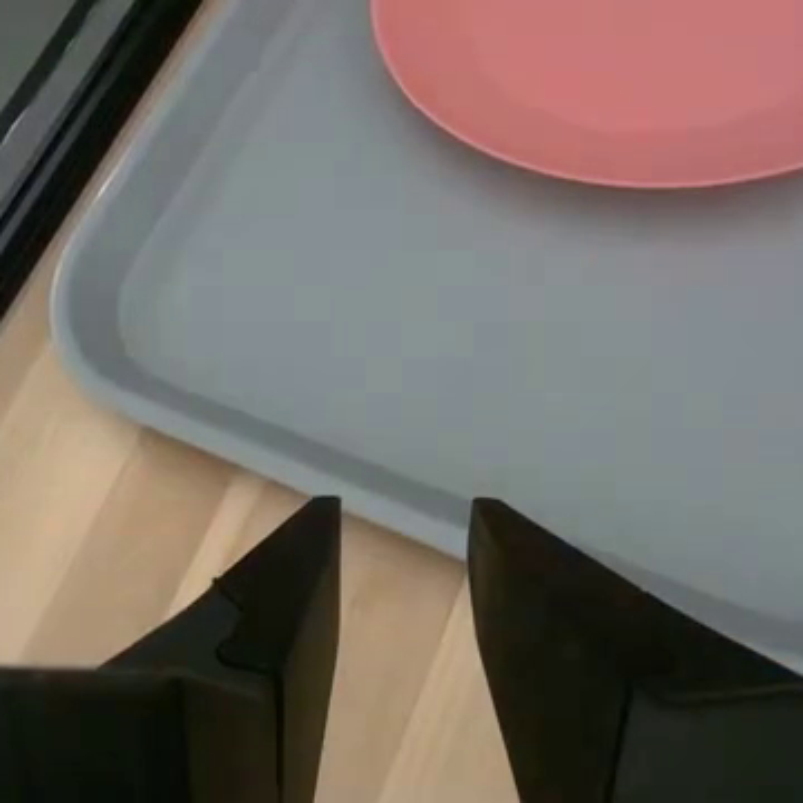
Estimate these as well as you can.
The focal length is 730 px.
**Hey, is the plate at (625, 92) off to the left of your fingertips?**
nope

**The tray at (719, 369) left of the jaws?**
nope

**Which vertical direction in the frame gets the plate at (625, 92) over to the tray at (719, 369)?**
down

